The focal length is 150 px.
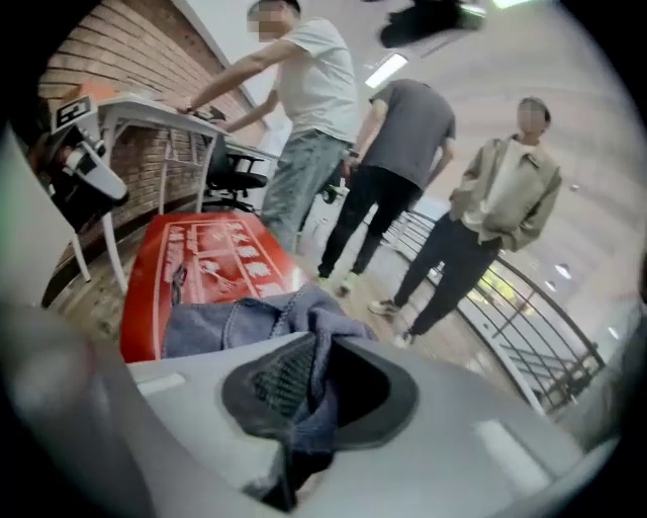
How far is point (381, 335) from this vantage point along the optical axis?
0.962 metres

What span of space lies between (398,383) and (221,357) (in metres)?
0.083

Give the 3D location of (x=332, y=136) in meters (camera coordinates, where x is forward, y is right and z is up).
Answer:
(0.563, 0.043, 0.533)

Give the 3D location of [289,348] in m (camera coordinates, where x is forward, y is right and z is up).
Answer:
(0.082, -0.020, -0.054)

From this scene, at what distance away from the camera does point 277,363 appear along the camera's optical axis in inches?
2.70

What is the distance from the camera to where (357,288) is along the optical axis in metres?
1.403

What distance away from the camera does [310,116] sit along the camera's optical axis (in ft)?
1.696

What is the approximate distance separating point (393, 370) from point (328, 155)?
0.761m

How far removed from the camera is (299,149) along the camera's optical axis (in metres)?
0.577

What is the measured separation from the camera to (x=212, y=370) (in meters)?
0.049

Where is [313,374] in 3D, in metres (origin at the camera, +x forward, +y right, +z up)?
(0.093, -0.006, -0.084)

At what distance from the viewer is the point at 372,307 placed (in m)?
1.182

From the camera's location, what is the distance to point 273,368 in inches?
2.55

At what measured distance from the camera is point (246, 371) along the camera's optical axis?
55 mm
